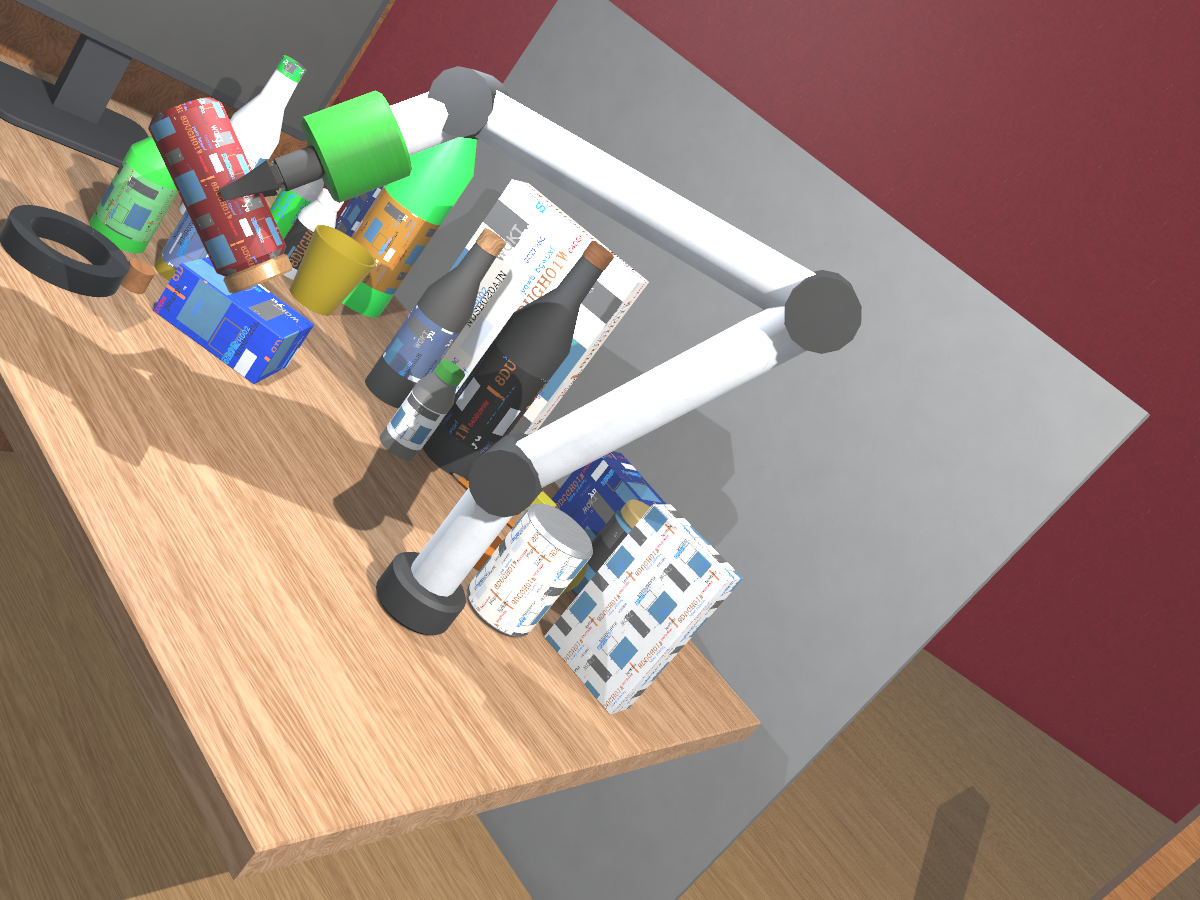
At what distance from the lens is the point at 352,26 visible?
1444 mm

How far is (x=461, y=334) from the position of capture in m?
1.30

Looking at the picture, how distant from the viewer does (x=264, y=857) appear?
2.111ft

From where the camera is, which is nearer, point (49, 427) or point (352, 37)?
point (49, 427)

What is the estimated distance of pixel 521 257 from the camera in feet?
4.15

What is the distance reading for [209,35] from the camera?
4.444 feet

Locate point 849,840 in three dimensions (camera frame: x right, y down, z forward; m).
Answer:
(0.598, 0.936, 2.582)

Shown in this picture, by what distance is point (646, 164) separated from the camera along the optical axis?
1753 mm

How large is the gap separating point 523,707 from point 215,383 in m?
0.43

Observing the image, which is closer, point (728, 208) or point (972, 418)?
point (972, 418)

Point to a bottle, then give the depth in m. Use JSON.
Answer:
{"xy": [433, 324], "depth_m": 1.224}

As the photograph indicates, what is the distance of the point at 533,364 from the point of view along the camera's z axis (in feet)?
3.83

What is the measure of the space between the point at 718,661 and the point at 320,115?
100.8 cm

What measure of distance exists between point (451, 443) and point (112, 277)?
380 millimetres

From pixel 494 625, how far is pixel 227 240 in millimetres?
409

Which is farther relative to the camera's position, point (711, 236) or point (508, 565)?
point (508, 565)

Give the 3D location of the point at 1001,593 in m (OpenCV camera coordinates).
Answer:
(1.571, 0.561, 4.215)

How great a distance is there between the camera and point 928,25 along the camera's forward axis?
348.7 centimetres
